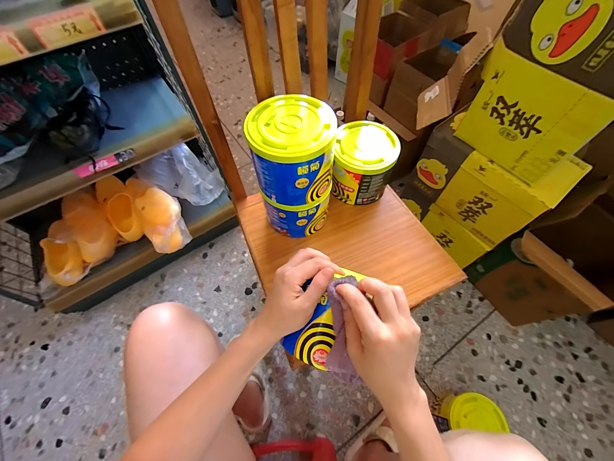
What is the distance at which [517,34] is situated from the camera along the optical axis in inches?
18.64

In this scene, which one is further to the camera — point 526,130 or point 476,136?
point 476,136

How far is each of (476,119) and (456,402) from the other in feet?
2.271

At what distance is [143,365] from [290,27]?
0.557 metres

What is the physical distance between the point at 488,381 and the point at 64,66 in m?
1.403

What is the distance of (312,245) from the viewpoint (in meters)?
0.546

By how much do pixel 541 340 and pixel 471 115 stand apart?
0.757 m

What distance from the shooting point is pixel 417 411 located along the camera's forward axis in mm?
282

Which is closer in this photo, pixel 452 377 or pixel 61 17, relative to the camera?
pixel 61 17

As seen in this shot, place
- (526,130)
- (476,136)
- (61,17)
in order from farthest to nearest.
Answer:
1. (476,136)
2. (526,130)
3. (61,17)

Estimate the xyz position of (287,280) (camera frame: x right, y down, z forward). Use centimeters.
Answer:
(-2.4, 6.1, 32.9)

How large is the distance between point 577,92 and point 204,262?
1.044 meters

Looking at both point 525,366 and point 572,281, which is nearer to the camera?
point 572,281

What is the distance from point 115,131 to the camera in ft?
2.151

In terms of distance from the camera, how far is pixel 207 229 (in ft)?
2.957

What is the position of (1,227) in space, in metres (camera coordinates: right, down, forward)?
(-0.946, -0.010, 0.826)

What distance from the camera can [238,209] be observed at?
1.968 ft

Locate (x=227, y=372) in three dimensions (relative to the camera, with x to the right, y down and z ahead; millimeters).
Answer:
(-98, 174, 328)

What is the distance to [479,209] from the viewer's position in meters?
0.711

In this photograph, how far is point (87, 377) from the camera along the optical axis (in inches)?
31.73

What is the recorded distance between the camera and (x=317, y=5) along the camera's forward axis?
0.380m

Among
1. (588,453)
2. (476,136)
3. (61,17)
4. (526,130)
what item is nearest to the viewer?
(61,17)

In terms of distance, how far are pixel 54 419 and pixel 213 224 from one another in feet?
2.264
